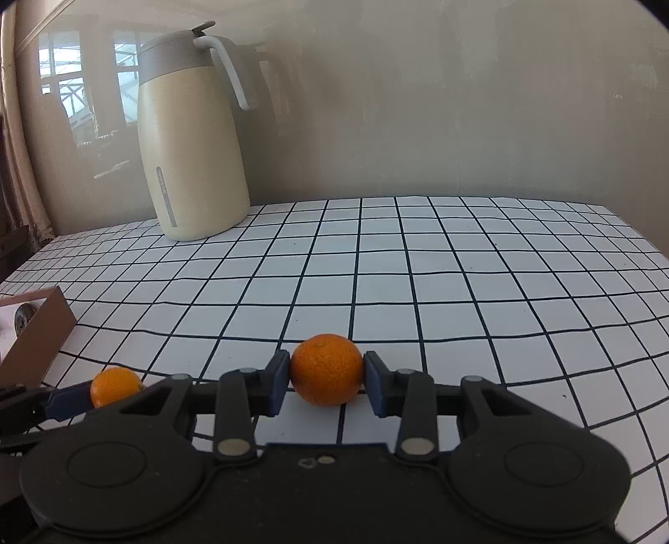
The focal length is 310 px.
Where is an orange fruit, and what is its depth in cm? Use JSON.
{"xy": [326, 365], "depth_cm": 12.9}
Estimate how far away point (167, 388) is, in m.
0.080
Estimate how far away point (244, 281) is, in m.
0.278
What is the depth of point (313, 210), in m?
0.406
